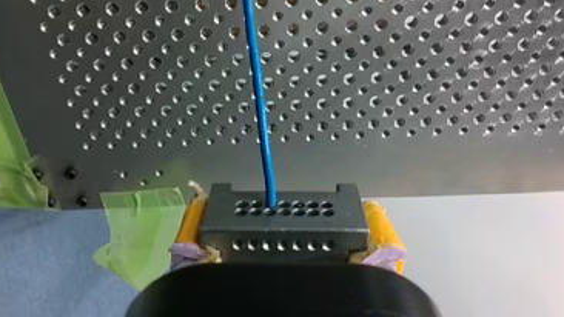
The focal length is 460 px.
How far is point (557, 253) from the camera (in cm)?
47.2
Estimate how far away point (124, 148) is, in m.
0.373
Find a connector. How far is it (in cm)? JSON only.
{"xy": [282, 219], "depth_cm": 11.5}
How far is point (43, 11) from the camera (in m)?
0.311
